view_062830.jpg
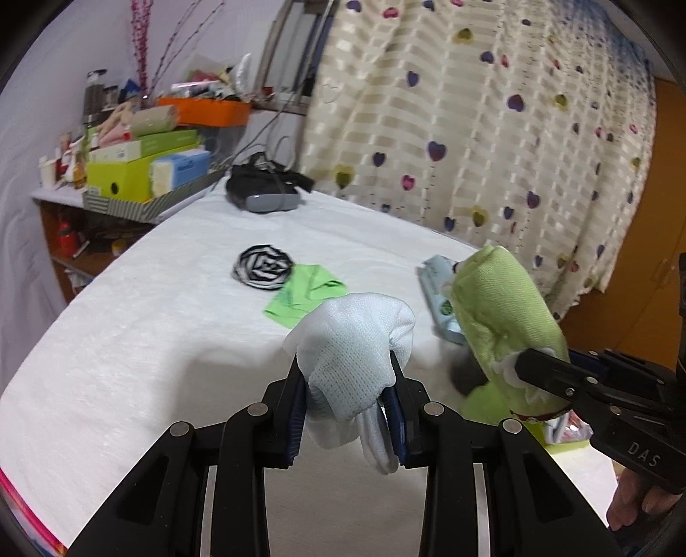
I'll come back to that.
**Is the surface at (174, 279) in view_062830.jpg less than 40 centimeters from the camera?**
Yes

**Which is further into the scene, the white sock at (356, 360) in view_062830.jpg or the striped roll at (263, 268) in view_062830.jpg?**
the striped roll

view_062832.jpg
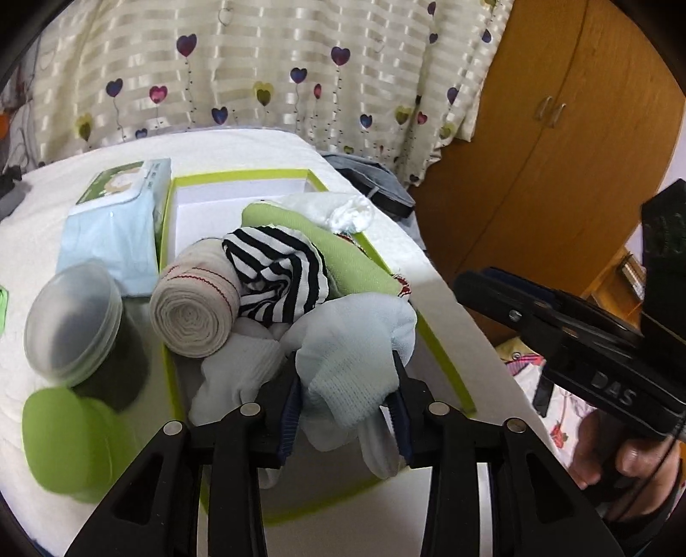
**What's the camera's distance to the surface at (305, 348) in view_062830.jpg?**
Around 9.6 centimeters.

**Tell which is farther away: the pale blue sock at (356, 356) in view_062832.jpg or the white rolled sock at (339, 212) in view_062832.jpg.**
It's the white rolled sock.

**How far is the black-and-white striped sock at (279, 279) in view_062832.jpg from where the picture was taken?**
Estimated at 12.6 centimeters.

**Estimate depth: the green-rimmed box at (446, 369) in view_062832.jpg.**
Roughly 15.1 centimeters from the viewpoint.

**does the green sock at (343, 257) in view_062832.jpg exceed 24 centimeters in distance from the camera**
No

